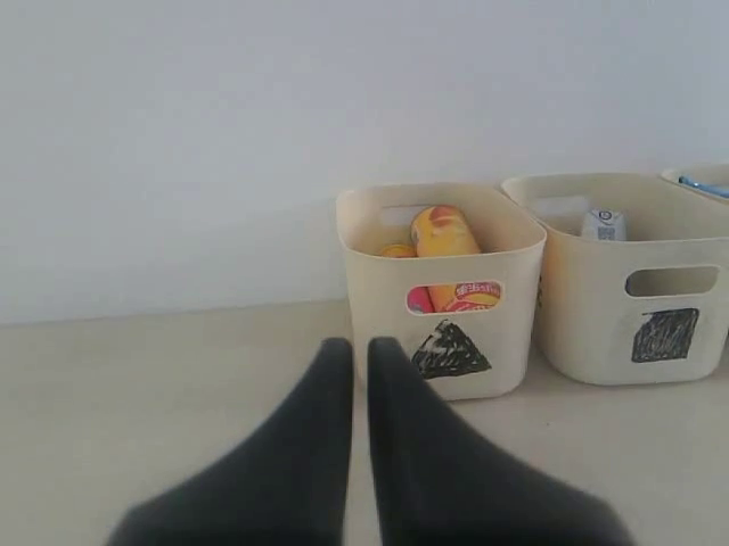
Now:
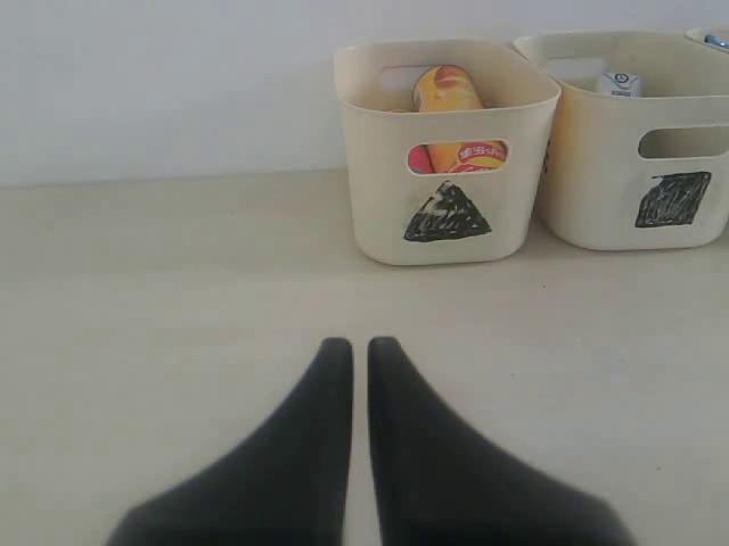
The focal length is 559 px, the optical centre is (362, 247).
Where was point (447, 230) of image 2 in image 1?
[447, 367]
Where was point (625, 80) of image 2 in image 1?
[609, 217]
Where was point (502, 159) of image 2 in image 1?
[497, 296]
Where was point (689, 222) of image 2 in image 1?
[684, 356]
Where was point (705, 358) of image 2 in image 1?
[714, 503]
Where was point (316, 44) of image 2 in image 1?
[319, 188]
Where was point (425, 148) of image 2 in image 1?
[423, 288]
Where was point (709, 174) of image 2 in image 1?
[696, 310]
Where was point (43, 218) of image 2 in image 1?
[51, 356]
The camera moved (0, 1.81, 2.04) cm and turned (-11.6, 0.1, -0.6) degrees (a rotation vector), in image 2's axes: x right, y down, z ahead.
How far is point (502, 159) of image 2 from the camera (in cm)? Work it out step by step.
In image 1: (497, 296)
Lens distortion: small
Without the rotation = (497, 296) rotated by (11.6, -0.1, 0.6) degrees = (496, 184)
Disparity in y = 184 − 159 = 25 px
Pixels from centre = 184 − 247 = -63 px
Depth = (focal length × move down − pixels from centre × move ahead) ÷ disparity = (559 × 1.81 − (-63) × 2.04) ÷ 25 = (1011.79 − (-128.52)) ÷ 25 = 1140.31 ÷ 25 = 45.6 cm
